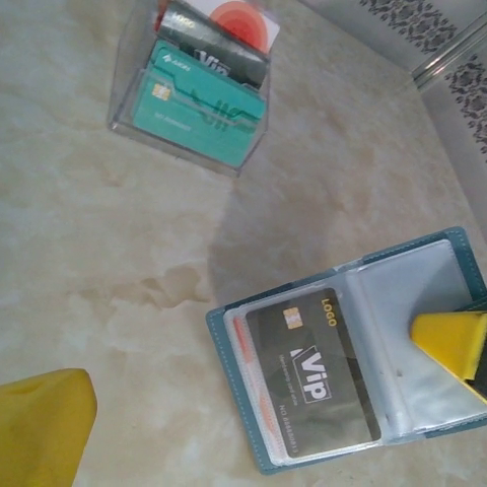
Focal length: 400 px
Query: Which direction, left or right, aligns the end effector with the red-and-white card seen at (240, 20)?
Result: Confirmed: left.
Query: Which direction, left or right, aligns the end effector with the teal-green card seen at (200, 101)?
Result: Confirmed: left.
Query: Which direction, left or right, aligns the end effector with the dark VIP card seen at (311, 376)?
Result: Confirmed: right.
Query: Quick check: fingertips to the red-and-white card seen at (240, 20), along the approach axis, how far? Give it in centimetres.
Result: That'd be 28.4 cm.
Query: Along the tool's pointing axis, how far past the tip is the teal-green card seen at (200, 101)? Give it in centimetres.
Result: Something like 23.4 cm.
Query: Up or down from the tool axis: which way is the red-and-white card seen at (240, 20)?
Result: Move up.
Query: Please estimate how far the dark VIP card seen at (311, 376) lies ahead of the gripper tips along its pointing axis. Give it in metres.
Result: Still 0.097 m.
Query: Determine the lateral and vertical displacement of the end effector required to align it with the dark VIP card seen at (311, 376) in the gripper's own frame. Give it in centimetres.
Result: Shift 1.1 cm right and 8.8 cm down.
